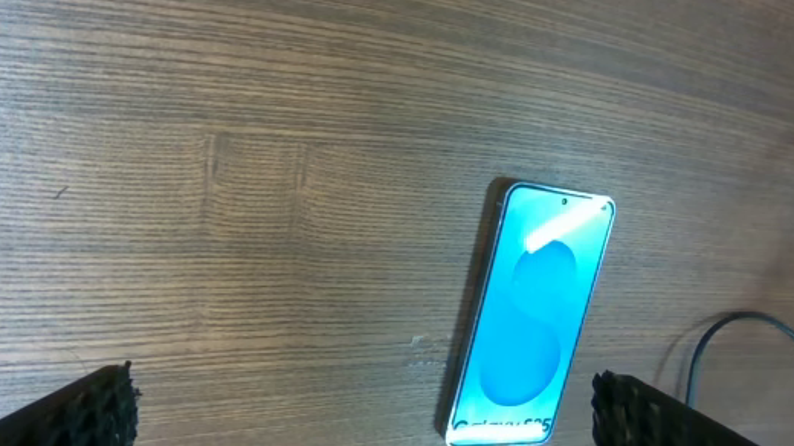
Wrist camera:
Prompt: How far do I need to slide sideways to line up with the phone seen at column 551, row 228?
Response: 9.1 cm right

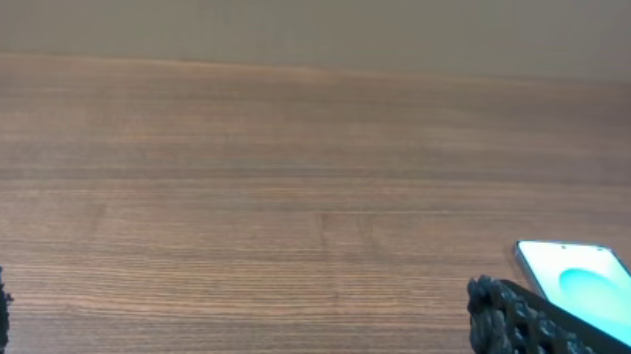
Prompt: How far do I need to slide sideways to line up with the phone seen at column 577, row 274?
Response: 22.5 cm right

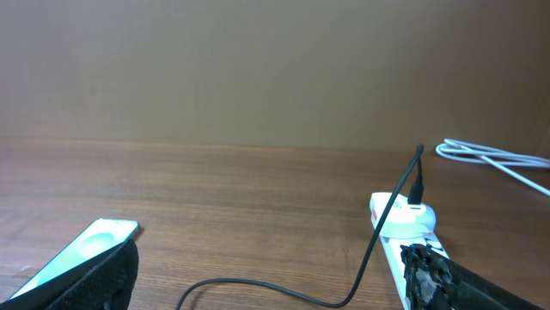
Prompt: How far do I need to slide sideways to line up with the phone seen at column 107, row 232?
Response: 22.0 cm left

